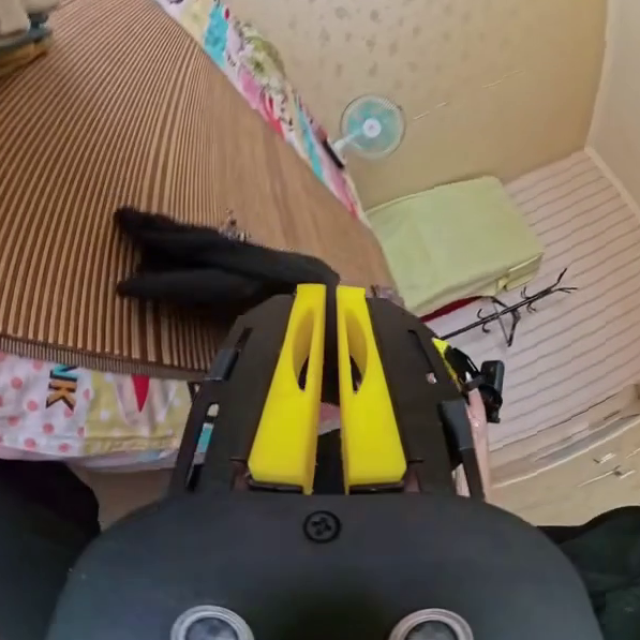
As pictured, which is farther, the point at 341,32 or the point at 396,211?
the point at 396,211

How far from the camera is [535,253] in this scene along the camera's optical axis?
216.4cm

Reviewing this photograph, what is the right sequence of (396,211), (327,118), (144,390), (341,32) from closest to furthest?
(144,390)
(341,32)
(327,118)
(396,211)

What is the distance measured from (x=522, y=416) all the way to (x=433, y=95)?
2.777 meters

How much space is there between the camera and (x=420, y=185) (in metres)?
2.518

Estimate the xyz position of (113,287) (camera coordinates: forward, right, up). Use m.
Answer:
(0.274, -0.216, 0.029)

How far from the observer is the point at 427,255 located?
250.6 cm

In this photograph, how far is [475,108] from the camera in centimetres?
177.2

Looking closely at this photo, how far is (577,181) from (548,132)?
0.675 m

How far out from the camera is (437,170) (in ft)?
7.737

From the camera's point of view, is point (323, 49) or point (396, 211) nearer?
point (323, 49)

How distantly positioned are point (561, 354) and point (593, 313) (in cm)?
49.9

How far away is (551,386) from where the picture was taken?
221.9cm

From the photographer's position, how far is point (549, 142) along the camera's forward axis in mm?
2094

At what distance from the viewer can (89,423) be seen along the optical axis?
0.222 meters

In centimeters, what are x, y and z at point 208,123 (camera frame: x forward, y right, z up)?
(56.4, -25.8, 43.1)

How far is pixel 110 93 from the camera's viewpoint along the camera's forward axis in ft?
1.030

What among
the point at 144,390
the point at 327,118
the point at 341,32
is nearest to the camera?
the point at 144,390

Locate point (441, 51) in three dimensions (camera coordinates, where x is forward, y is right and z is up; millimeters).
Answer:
(1350, 762, 1701)

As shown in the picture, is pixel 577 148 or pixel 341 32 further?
pixel 577 148

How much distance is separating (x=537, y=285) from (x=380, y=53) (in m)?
2.385

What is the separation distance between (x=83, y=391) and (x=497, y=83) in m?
2.697

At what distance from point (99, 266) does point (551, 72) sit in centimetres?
296.9
